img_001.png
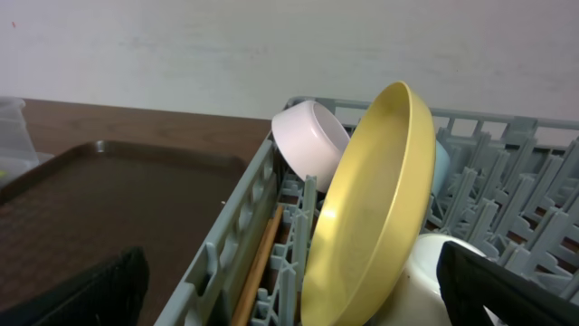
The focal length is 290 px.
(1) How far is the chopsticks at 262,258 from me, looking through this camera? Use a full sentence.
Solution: From the look of it, the chopsticks at 262,258 are 28 centimeters from the camera.
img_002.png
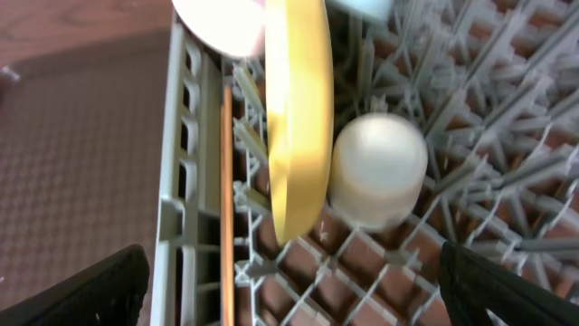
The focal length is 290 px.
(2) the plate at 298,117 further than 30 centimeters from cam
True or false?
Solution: false
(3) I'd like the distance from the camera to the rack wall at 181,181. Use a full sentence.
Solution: In this image, the depth of the rack wall at 181,181 is roughly 24 centimeters.
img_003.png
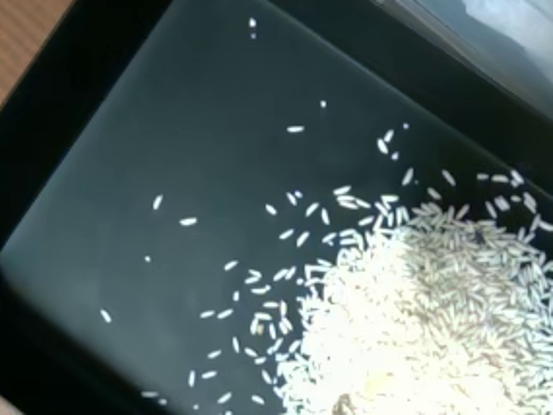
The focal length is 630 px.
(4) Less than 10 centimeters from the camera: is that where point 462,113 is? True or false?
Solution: false
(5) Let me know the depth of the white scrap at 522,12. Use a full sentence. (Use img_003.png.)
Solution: From where the picture was taken, the white scrap at 522,12 is about 20 centimeters away.
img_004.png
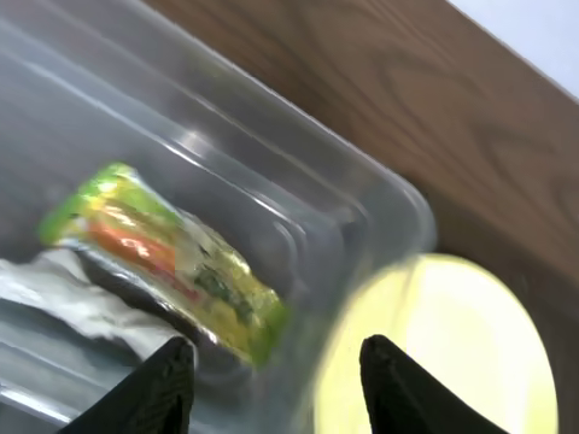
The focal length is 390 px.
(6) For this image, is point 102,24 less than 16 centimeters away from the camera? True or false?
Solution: false
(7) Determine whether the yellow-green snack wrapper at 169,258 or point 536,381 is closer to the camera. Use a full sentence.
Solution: Between point 536,381 and the yellow-green snack wrapper at 169,258, the nearer to the camera turns out to be the yellow-green snack wrapper at 169,258.
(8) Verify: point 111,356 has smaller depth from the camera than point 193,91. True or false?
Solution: true
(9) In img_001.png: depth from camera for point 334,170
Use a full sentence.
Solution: Point 334,170 sits 33 centimeters from the camera.
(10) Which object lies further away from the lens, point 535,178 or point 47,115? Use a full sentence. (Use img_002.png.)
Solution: Of the pair point 535,178 and point 47,115, the one farther out is point 47,115.
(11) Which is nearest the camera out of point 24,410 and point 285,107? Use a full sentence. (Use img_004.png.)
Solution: When point 24,410 and point 285,107 are compared by distance to the camera, the closer is point 24,410.
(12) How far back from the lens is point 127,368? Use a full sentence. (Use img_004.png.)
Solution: The image puts point 127,368 at a depth of 20 centimeters.
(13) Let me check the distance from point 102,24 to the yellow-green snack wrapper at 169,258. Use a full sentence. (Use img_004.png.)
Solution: The direct distance between point 102,24 and the yellow-green snack wrapper at 169,258 works out to 15 centimeters.
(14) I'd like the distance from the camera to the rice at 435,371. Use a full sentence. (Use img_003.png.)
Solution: The image puts the rice at 435,371 at a depth of 23 centimeters.
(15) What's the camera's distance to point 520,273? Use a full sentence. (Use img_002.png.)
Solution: The distance from the camera to point 520,273 is 23 centimeters.
